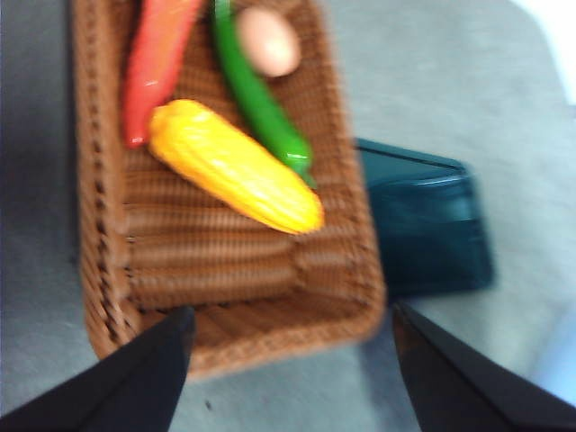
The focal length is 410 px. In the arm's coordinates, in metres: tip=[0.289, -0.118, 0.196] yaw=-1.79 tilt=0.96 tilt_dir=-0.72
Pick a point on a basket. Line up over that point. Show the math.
Basket: at (108, 225)
Where the gripper would land: (138, 366)
Gap right in the image ~ -0.042 m
Gap up in the image ~ 0.058 m
Image right, in the arm's axes = (cos(yaw), sin(yaw)) = (cos(-1.79), sin(-1.79)) = (-0.217, -0.976)
Image up, in the arm's axes = (-sin(yaw), cos(yaw)) = (0.976, -0.217)
Move = gap right * image right + gap up * image up = -0.042 * (-0.217, -0.976) + 0.058 * (0.976, -0.217) = (0.066, 0.028) m
New position = tip + move = (0.289, -0.118) + (0.066, 0.028) = (0.355, -0.090) m
Distance to move = sqrt(0.066**2 + 0.028**2) = 0.072 m
Lined up already (within 0.02 m)? 0.072 >= 0.02, so no
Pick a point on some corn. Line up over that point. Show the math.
Corn: at (236, 166)
Where the gripper would land: (138, 366)
Gap right in the image ~ 0.025 m
Gap up in the image ~ 0.116 m
Image right, in the arm's axes = (cos(yaw), sin(yaw)) = (cos(-1.79), sin(-1.79)) = (-0.217, -0.976)
Image up, in the arm's axes = (-sin(yaw), cos(yaw)) = (0.976, -0.217)
Move = gap right * image right + gap up * image up = 0.025 * (-0.217, -0.976) + 0.116 * (0.976, -0.217) = (0.108, -0.050) m
New position = tip + move = (0.289, -0.118) + (0.108, -0.050) = (0.397, -0.168) m
Distance to move = sqrt(0.108**2 + (-0.050)**2) = 0.119 m
Lined up already (within 0.02 m)? 0.119 >= 0.02, so no
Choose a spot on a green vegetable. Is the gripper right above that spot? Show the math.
Green vegetable: at (261, 99)
Where the gripper would land: (138, 366)
Gap right in the image ~ 0.051 m
Gap up in the image ~ 0.196 m
Image right, in the arm's axes = (cos(yaw), sin(yaw)) = (cos(-1.79), sin(-1.79)) = (-0.217, -0.976)
Image up, in the arm's axes = (-sin(yaw), cos(yaw)) = (0.976, -0.217)
Move = gap right * image right + gap up * image up = 0.051 * (-0.217, -0.976) + 0.196 * (0.976, -0.217) = (0.180, -0.092) m
New position = tip + move = (0.289, -0.118) + (0.180, -0.092) = (0.469, -0.210) m
Distance to move = sqrt(0.180**2 + (-0.092)**2) = 0.202 m
Lined up (within 0.02 m)? 0.202 >= 0.02, so no
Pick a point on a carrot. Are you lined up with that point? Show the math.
Carrot: at (157, 63)
Where the gripper would land: (138, 366)
Gap right in the image ~ -0.032 m, after correcting for the viewing angle (in raw pixels, the point is right of the landing spot)
Gap up in the image ~ 0.178 m
Image right, in the arm's axes = (cos(yaw), sin(yaw)) = (cos(-1.79), sin(-1.79)) = (-0.217, -0.976)
Image up, in the arm's axes = (-sin(yaw), cos(yaw)) = (0.976, -0.217)
Move = gap right * image right + gap up * image up = -0.032 * (-0.217, -0.976) + 0.178 * (0.976, -0.217) = (0.181, -0.007) m
New position = tip + move = (0.289, -0.118) + (0.181, -0.007) = (0.470, -0.125) m
Distance to move = sqrt(0.181**2 + (-0.007)**2) = 0.181 m
Lined up (within 0.02 m)? 0.181 >= 0.02, so no
